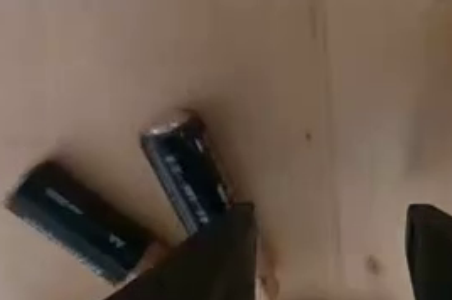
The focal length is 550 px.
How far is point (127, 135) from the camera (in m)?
0.125
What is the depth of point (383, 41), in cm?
10.6
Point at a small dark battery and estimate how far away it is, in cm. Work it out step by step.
Position in the image: (58, 204)
Edge pixels: (66, 249), (103, 201)
Apparent size = sqrt((103 - 66)^2 + (249 - 201)^2) = 61 px
Physical size ≈ 1.4 cm
Distance = focal length * physical size / apparent size = 550 * 1.4 / 61 = 12.6 cm
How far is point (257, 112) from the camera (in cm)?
11.7
